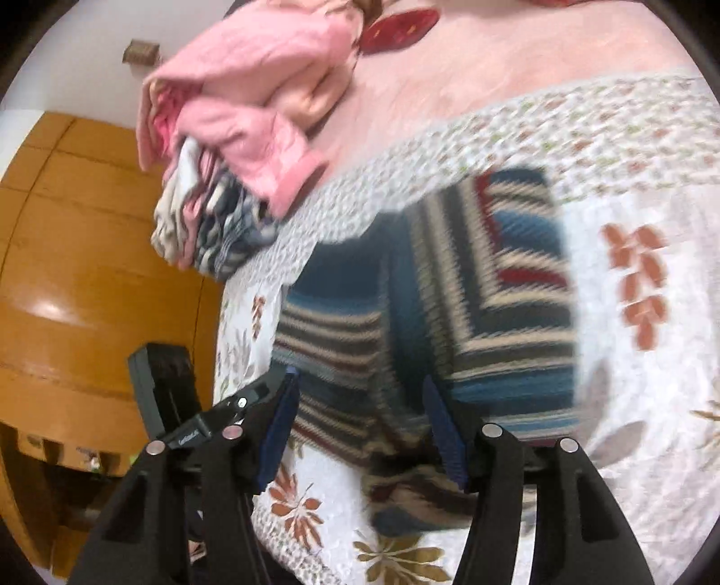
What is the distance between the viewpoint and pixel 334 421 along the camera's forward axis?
30.3cm

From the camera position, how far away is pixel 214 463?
61 mm

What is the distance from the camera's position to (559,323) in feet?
0.509

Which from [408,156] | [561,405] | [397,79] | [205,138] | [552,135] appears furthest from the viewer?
[205,138]

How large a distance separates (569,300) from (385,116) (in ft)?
1.319

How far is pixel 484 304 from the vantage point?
0.193 metres

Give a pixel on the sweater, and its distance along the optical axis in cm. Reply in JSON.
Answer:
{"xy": [450, 288], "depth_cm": 21.7}

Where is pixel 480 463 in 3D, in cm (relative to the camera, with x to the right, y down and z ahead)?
(3.6, 4.7, 6.7)

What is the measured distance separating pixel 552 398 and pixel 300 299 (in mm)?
320

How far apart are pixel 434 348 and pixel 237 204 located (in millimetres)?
540

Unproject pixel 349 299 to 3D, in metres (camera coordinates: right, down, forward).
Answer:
(-0.013, -0.008, 0.307)

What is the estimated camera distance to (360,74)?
1.633ft

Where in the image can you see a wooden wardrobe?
(90, 270)

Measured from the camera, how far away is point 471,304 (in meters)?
0.201

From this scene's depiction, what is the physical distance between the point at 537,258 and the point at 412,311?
11.6 centimetres

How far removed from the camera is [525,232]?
0.596 feet

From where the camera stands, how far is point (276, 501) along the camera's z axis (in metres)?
0.394

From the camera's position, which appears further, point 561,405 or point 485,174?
point 485,174
